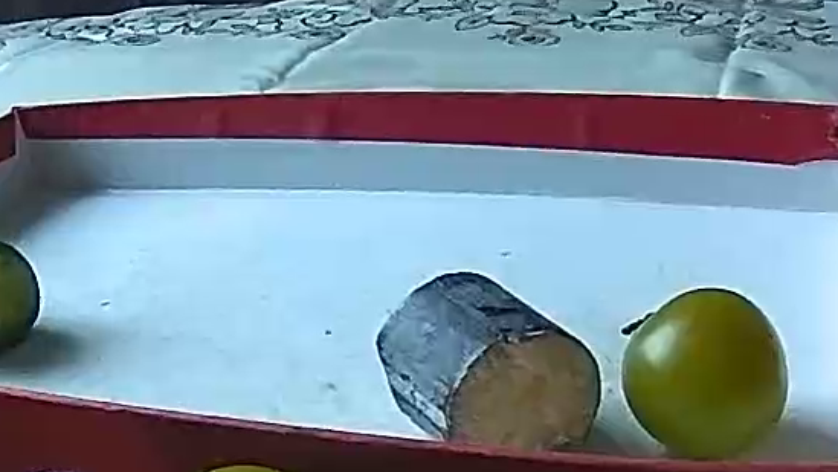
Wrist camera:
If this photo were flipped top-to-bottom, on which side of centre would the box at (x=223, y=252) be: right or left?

left

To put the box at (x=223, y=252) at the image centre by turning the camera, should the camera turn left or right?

left

